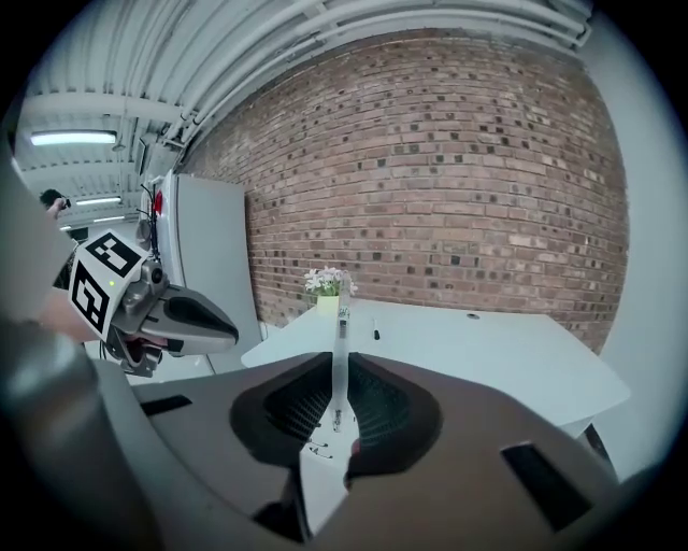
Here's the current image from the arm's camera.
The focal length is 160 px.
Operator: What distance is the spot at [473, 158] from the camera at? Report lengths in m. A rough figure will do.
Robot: It's roughly 0.55 m from the lens.
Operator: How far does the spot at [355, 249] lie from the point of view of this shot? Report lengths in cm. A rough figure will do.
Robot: 89 cm.
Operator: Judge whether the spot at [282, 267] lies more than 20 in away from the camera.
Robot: Yes
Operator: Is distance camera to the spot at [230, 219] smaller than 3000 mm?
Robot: Yes
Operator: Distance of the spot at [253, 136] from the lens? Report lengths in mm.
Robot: The depth is 1055 mm.
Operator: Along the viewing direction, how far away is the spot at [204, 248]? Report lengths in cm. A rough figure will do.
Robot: It's 88 cm away.
